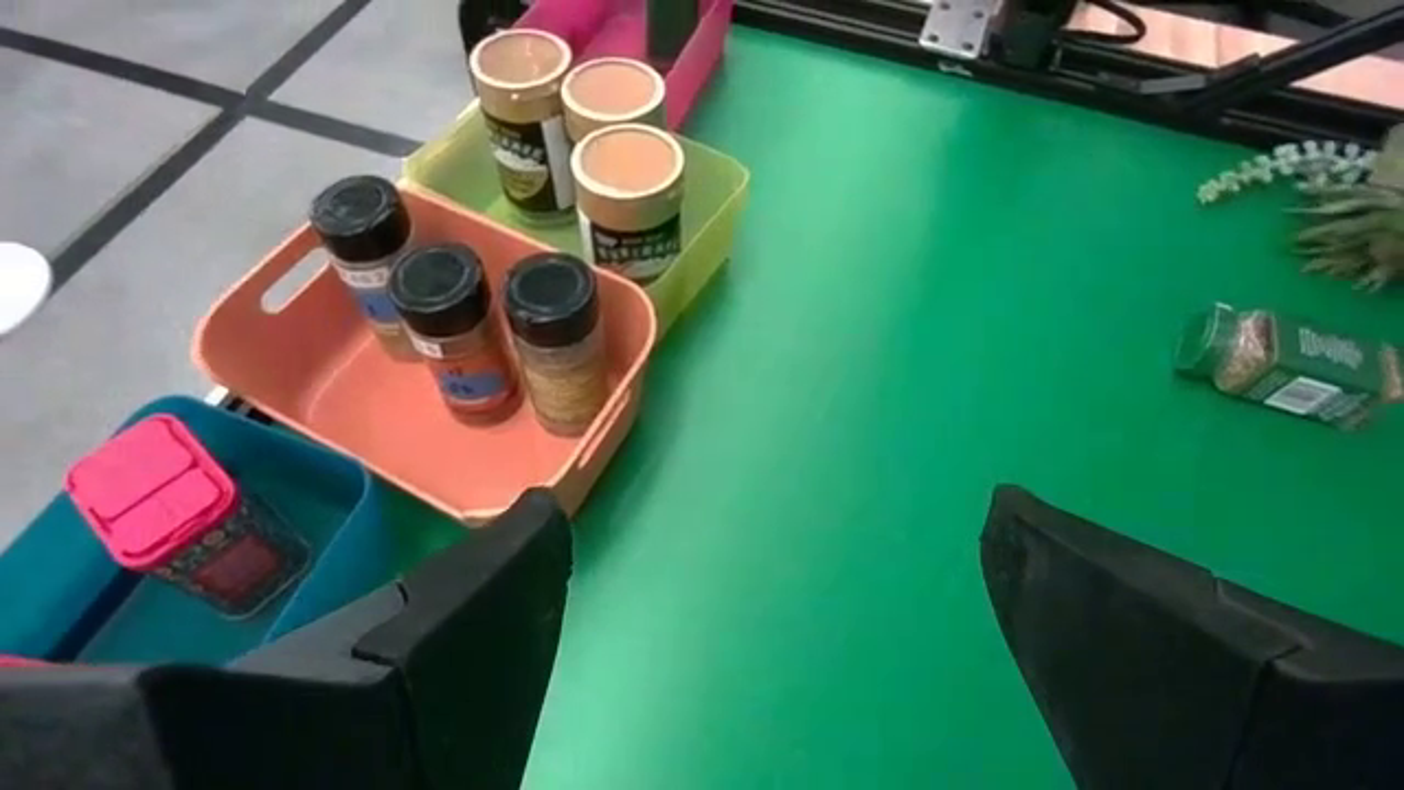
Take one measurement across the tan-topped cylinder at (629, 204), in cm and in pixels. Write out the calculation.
Actual size ≈ 5.2 cm
Opposite edges: (580, 204), (681, 204)
Size in pixels = 681 − 580 = 101 px
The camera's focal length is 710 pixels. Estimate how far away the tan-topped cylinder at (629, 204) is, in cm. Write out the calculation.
Distance = focal length × actual size ÷ size in pixels = 710 × 5.2 ÷ 101 = 36.6 cm
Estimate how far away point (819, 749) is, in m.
0.329
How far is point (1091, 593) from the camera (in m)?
0.079
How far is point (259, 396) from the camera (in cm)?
37.1
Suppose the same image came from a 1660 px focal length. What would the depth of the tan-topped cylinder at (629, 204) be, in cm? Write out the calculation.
Distance = focal length × actual size ÷ size in pixels = 1660 × 5.2 ÷ 101 = 85.5 cm
